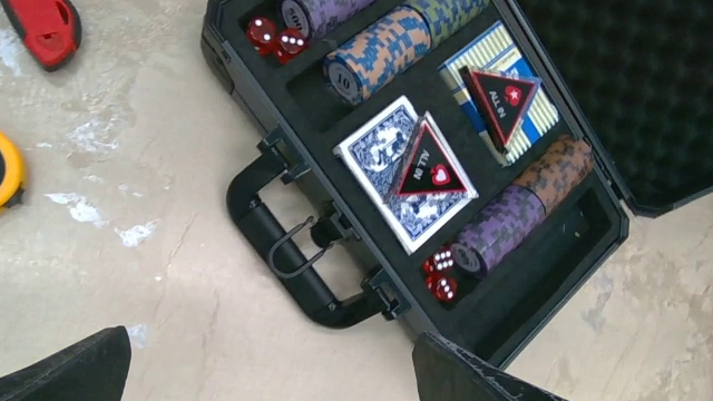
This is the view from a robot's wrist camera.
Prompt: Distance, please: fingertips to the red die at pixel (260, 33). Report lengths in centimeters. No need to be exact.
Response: 24 cm from the fingertips.

